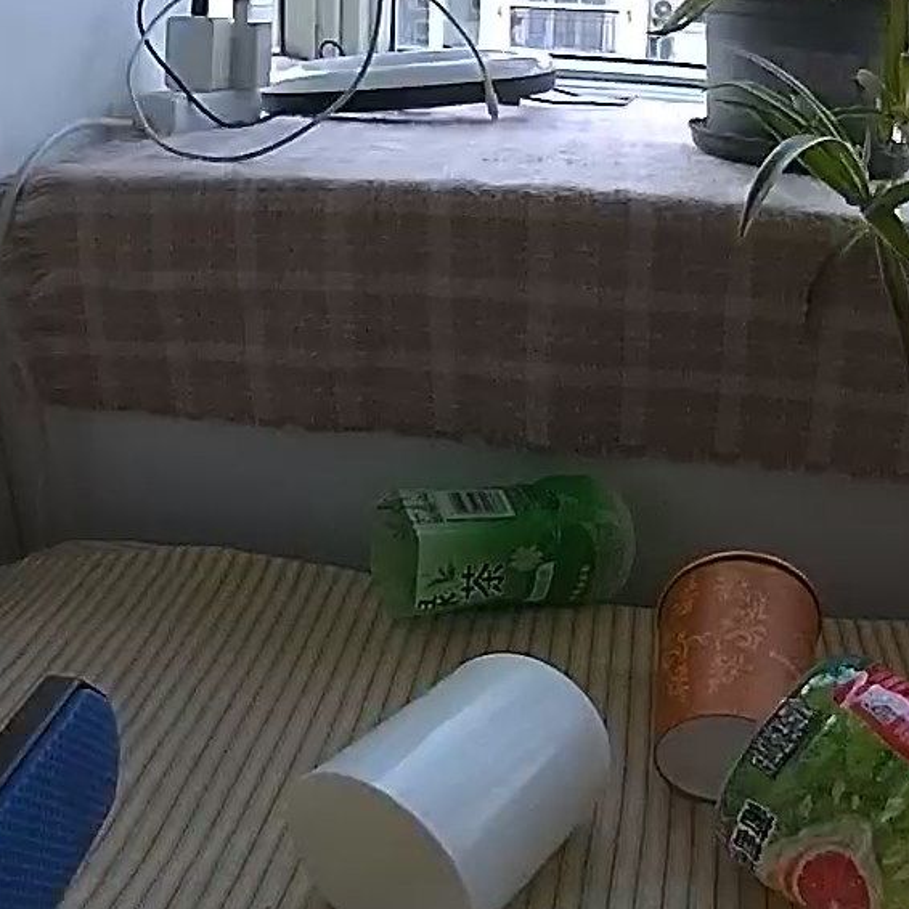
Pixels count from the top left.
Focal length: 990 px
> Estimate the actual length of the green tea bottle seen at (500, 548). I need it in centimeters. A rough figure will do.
12 cm
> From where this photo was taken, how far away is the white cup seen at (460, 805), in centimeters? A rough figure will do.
27 cm
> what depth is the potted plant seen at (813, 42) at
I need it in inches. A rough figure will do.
21 in
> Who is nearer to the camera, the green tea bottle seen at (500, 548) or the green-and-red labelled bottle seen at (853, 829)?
The green-and-red labelled bottle
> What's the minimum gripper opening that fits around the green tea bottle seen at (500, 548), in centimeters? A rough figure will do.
6 cm
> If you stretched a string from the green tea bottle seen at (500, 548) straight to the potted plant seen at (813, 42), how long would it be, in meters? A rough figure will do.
0.34 m
